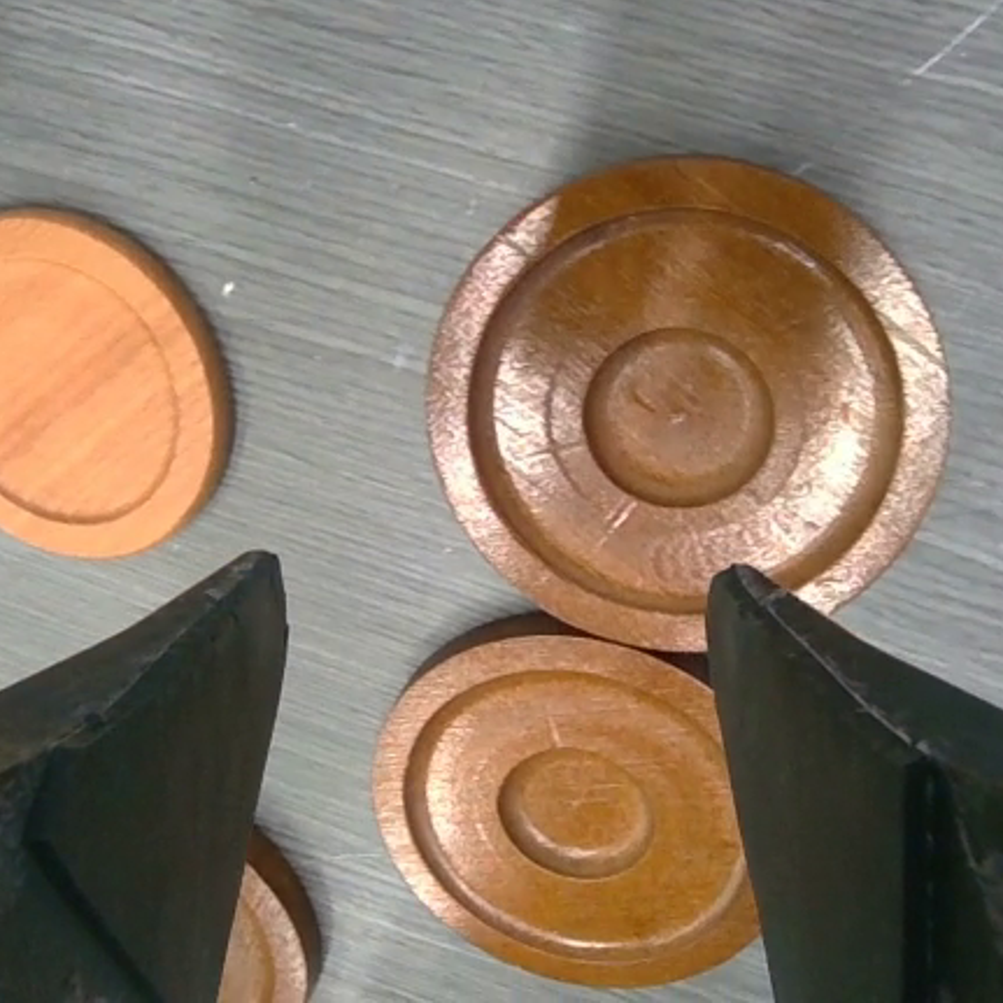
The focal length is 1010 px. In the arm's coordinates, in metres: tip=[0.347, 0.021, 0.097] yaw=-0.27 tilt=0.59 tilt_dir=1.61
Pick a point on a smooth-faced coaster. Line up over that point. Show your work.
Smooth-faced coaster: pixel (57, 350)
Spot straight below the gripper: (568, 430)
Gap right in the picture ≈ -0.127 m
Gap up in the picture ≈ 0.012 m
Picture right, in the arm's axes = (cos(yaw), sin(yaw)) = (cos(-0.27), sin(-0.27)) = (0.964, -0.267)
Picture up, in the arm's axes = (-sin(yaw), cos(yaw)) = (0.267, 0.964)
Move = gap right · picture right + gap up · picture up = -0.127 · (0.964, -0.267) + 0.012 · (0.267, 0.964) = (-0.119, 0.045) m
Target = tip + move = (0.347, 0.021) + (-0.119, 0.045) = (0.228, 0.066) m
Length of the move = √((-0.119)² + 0.045²) = 0.127 m
Lined up to begin with (within 0.02 m)? 0.127 ≥ 0.02, so no
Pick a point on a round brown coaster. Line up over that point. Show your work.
Round brown coaster: pixel (694, 392)
Spot straight below the gripper: (568, 430)
Gap right in the picture ≈ 0.027 m
Gap up in the picture ≈ 0.011 m
Picture right, in the arm's axes = (cos(yaw), sin(yaw)) = (cos(-0.27), sin(-0.27)) = (0.964, -0.267)
Picture up, in the arm's axes = (-sin(yaw), cos(yaw)) = (0.267, 0.964)
Move = gap right · picture right + gap up · picture up = 0.027 · (0.964, -0.267) + 0.011 · (0.267, 0.964) = (0.029, 0.003) m
Target = tip + move = (0.347, 0.021) + (0.029, 0.003) = (0.376, 0.024) m
Length of the move = √(0.029² + 0.003²) = 0.029 m
Lined up to begin with (within 0.02 m)? 0.029 ≥ 0.02, so no
